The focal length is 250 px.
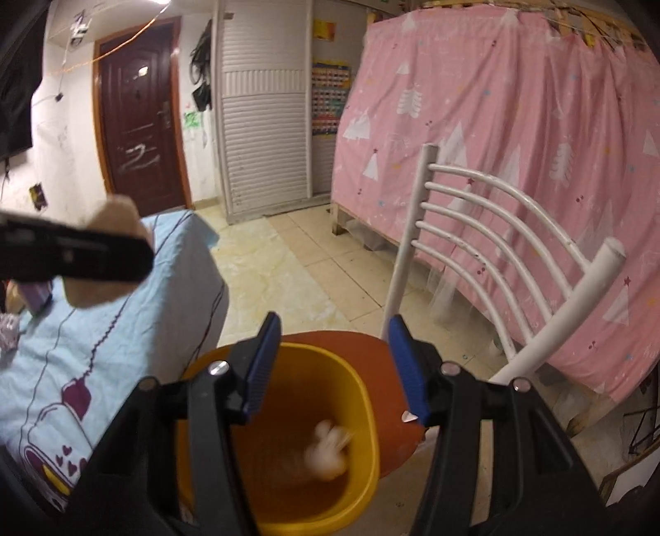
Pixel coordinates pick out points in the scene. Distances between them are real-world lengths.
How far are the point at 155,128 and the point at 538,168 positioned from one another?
2.77 metres

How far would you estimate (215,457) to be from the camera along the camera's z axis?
39 millimetres

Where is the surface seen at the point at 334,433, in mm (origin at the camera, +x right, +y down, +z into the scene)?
(0, 269, 329)

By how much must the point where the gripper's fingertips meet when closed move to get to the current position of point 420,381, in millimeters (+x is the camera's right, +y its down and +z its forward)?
(26, 2, -58)

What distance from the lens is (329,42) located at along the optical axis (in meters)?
1.56

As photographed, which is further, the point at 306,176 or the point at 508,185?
the point at 306,176

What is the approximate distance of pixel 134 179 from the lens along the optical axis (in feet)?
5.91

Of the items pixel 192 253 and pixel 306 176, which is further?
pixel 306 176

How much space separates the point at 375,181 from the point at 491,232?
1.11 meters

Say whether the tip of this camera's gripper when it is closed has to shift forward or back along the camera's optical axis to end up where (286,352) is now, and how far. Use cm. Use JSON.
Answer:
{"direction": "forward", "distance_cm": 16.7}

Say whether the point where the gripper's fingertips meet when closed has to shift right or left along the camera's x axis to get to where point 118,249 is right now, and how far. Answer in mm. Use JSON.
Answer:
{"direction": "left", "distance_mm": 81}

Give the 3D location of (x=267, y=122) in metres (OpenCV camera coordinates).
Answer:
(-0.512, -1.054, 1.694)

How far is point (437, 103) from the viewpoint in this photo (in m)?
0.96

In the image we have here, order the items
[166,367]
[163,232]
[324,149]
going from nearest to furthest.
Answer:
[166,367], [163,232], [324,149]

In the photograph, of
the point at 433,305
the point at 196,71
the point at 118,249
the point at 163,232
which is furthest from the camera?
the point at 196,71

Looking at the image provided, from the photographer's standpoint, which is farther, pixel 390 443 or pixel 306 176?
pixel 306 176

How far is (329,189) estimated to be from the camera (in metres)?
2.34

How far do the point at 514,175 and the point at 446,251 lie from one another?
17.44 inches

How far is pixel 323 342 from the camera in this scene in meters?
0.56

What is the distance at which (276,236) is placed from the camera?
5.935 feet

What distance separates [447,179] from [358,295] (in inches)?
28.72

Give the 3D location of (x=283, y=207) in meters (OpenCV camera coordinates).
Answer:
(-0.439, -0.454, 2.141)

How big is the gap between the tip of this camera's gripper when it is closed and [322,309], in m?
1.13

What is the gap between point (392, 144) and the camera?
1.19 m

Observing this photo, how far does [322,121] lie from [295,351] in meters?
2.10

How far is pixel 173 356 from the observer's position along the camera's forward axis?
0.19 m

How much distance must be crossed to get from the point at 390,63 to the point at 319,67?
34.90 inches
